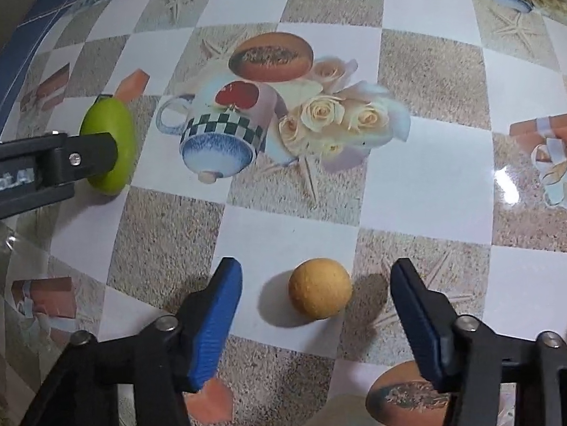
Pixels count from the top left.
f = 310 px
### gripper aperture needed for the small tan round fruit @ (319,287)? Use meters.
It measures about 0.025 meters.

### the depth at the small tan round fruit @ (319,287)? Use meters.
About 0.110 meters.

